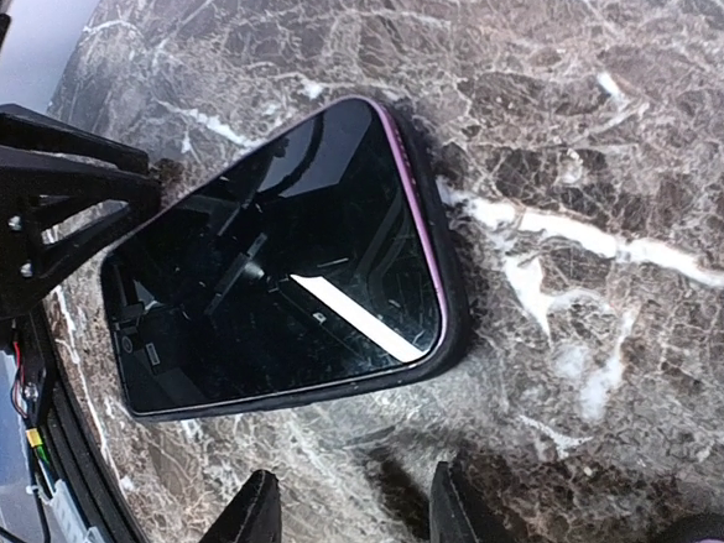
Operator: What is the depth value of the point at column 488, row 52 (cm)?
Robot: The camera is 10.5 centimeters from the point at column 488, row 52.
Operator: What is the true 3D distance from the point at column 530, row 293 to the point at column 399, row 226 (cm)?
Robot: About 3.5 centimeters.
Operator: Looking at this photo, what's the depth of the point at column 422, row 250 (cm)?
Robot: That's 9.2 centimeters.
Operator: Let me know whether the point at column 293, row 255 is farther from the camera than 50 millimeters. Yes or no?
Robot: Yes
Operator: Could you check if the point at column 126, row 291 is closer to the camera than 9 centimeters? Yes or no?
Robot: No
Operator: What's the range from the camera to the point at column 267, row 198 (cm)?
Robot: I'd say 11.4 centimeters.
